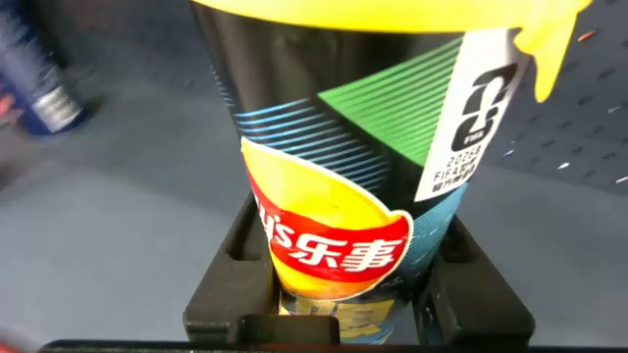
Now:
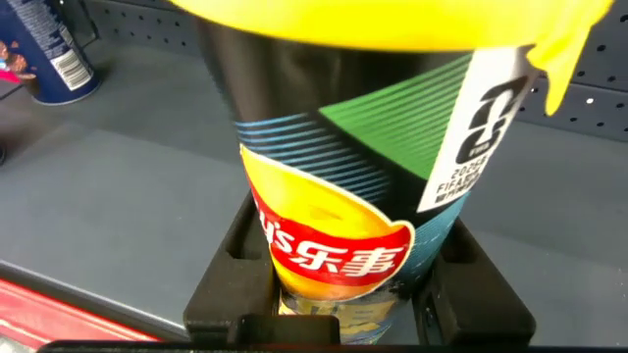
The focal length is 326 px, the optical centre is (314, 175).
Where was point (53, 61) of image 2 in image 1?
[42, 97]
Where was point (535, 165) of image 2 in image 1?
[516, 212]
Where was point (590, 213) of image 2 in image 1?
[570, 266]
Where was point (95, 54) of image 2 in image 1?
[86, 89]
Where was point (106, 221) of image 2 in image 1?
[73, 262]
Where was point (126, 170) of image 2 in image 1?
[101, 208]
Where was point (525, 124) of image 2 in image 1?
[508, 167]
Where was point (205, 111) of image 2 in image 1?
[188, 147]
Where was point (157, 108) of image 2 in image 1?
[141, 143]
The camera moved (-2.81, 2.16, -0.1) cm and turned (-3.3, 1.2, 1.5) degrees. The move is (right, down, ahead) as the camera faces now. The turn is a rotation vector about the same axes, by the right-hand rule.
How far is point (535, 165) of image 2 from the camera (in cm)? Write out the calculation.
Same point in image 1: (516, 212)
Lens distortion: small
Without the rotation = (516, 212) rotated by (3.3, -1.2, -1.5) degrees = (506, 188)
Disparity in x = 506 - 535 = -29 px
Pixels from centre = 506 - 314 = 192 px
Depth = (focal length * move right - pixels from centre * move ahead) / disparity = (326 * (-2.81) - 192 * (-0.1)) / (-29) = (-916.06 - (-19.2)) / (-29) = -896.86 / (-29) = 30.9 cm
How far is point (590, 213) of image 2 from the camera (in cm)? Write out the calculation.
Same point in image 1: (570, 266)
Lens distortion: small
Without the rotation = (570, 266) rotated by (3.3, -1.2, -1.5) degrees = (558, 238)
Disparity in x = 558 - 590 = -32 px
Pixels from centre = 558 - 314 = 244 px
Depth = (focal length * move right - pixels from centre * move ahead) / disparity = (326 * (-2.81) - 244 * (-0.1)) / (-32) = (-916.06 - (-24.4)) / (-32) = -891.66 / (-32) = 27.9 cm
